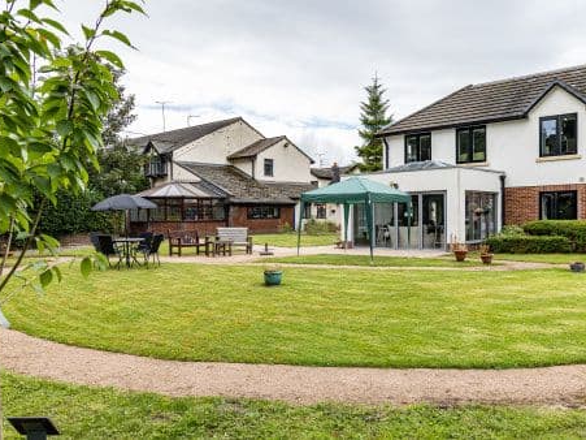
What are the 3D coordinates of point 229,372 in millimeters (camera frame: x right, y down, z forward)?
(-704, 1696, 5772)

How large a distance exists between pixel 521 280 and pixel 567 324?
4525mm

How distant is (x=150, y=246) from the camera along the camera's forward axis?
54.3 feet

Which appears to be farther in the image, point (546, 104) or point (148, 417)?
point (546, 104)

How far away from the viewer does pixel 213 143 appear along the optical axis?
43.1m

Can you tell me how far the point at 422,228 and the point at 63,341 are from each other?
16.4m

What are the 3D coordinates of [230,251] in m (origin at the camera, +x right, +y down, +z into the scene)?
(-2.43, 1.25, 20.35)

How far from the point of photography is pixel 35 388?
17.3 ft

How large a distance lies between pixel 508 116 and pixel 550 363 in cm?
1830

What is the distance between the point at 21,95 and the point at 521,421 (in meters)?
4.19

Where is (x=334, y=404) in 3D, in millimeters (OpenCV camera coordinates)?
(382, 1678, 4708)

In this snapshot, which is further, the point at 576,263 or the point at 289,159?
the point at 289,159

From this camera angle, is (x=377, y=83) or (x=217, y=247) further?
(x=377, y=83)

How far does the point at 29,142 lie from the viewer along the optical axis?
2.50 meters

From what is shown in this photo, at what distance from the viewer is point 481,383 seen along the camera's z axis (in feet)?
17.3

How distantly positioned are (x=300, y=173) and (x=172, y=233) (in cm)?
2604

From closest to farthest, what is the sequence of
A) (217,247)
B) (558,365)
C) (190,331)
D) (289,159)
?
(558,365) < (190,331) < (217,247) < (289,159)

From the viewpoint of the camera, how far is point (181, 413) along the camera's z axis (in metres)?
4.50

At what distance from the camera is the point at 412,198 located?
2183 centimetres

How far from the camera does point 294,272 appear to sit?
14.1 meters

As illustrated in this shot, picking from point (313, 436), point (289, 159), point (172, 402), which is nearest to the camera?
point (313, 436)

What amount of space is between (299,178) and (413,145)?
890 inches

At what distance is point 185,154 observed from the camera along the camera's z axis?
4062cm
